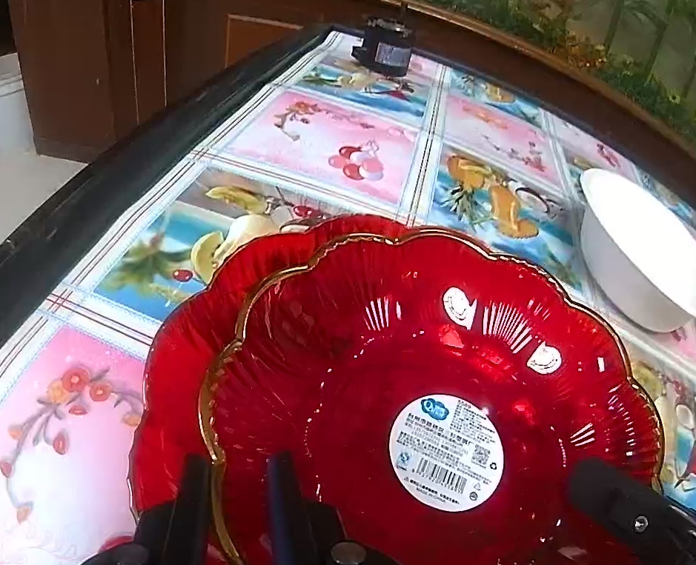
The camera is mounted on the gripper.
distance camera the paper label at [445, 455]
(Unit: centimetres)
15.0

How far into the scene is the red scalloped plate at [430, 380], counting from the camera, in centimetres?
16.7

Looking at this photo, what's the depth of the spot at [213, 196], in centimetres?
26.2

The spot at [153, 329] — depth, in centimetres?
18.9

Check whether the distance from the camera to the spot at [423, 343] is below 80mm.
no

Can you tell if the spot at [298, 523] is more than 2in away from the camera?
yes

